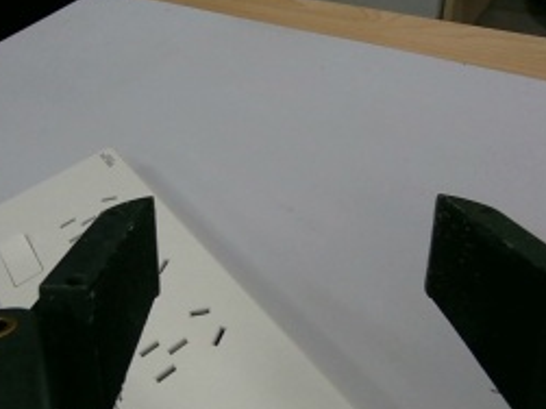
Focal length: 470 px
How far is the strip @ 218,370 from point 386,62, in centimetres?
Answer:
25.6 cm.
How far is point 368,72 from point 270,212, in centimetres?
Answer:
14.3 cm.
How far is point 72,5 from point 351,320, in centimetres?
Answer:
45.8 cm.
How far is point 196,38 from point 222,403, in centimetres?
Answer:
32.5 cm.
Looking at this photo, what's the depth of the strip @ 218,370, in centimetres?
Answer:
16.7 cm.
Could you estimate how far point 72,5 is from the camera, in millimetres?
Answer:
488 mm.
